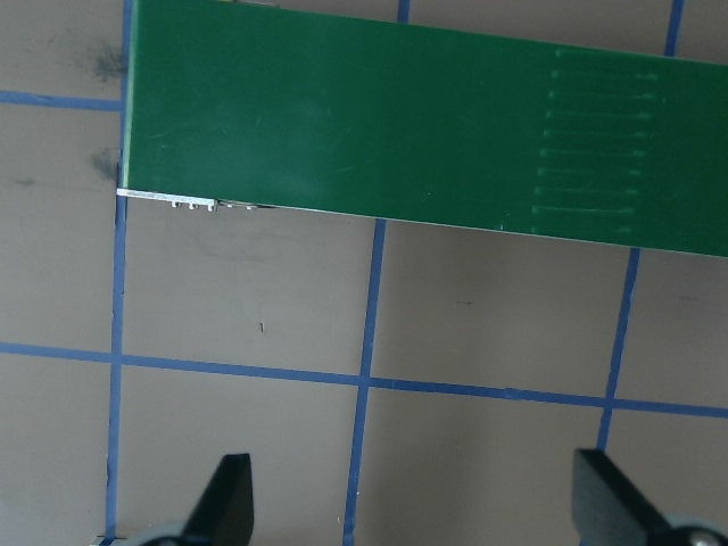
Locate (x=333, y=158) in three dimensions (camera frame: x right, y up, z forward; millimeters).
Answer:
(-29, 87, 413)

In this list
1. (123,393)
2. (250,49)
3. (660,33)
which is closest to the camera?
(250,49)

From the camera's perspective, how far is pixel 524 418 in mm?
514

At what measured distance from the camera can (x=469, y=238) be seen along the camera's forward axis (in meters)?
0.491

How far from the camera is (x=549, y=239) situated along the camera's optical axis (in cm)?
49.2

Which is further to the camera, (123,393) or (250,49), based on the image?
(123,393)

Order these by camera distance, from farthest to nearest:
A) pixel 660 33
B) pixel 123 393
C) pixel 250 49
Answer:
1. pixel 123 393
2. pixel 660 33
3. pixel 250 49

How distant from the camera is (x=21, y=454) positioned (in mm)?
518

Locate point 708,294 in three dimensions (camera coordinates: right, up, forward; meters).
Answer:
(0.321, -0.023, 0.498)

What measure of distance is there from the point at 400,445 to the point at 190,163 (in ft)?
1.067

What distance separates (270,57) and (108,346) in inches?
12.22

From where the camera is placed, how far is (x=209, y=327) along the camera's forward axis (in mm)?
502

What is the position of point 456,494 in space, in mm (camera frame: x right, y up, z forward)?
(86, -224, 523)

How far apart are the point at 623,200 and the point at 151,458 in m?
0.493

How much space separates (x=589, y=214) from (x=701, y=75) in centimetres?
14.0

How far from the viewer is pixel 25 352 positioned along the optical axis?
50.5cm

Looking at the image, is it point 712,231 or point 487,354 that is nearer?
point 712,231

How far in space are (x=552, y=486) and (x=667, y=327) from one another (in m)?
0.192

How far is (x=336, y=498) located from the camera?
1.719 ft

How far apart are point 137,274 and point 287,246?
14.5 cm

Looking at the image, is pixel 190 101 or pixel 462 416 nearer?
pixel 190 101

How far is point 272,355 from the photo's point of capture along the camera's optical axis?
0.506 meters

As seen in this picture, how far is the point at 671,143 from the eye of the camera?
41.8 cm
